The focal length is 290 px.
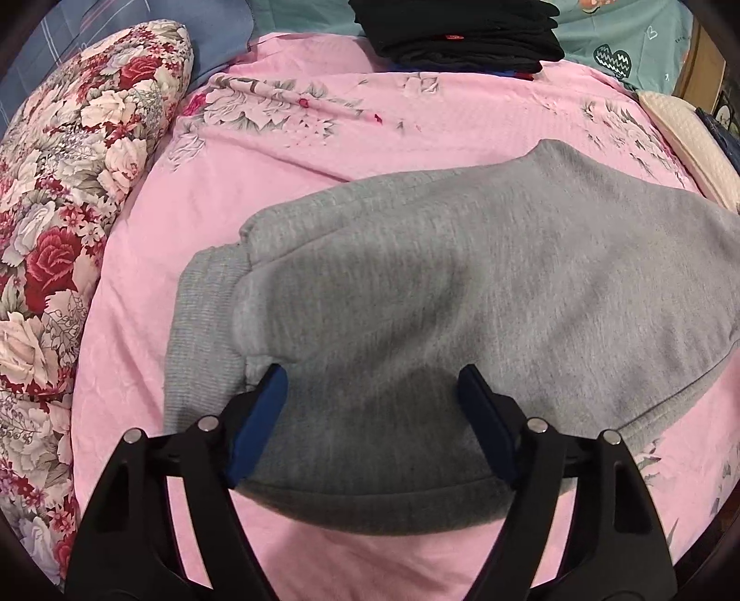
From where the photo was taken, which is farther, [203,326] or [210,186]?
[210,186]

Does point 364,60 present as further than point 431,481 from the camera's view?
Yes

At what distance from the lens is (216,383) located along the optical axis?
0.097m

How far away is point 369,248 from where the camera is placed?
0.119 metres

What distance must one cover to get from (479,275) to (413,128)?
0.181 m

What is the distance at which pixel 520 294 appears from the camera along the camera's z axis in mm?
137

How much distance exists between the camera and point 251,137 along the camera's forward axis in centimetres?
24.3

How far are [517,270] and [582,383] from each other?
7.3cm

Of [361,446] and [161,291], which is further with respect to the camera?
[161,291]

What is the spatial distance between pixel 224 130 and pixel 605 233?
14.61 inches

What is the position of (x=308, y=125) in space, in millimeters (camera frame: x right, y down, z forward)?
(-62, -169, 245)

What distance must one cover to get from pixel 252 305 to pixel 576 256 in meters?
0.183

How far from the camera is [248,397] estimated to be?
0.277ft

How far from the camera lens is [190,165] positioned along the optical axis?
233 millimetres

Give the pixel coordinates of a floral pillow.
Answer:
[69,208]

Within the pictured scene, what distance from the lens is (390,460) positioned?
0.102m

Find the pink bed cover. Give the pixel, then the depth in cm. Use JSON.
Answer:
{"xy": [323, 153], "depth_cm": 22.5}

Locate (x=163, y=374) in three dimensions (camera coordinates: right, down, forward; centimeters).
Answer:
(-13.8, 5.3, 14.8)

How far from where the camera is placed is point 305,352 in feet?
0.369
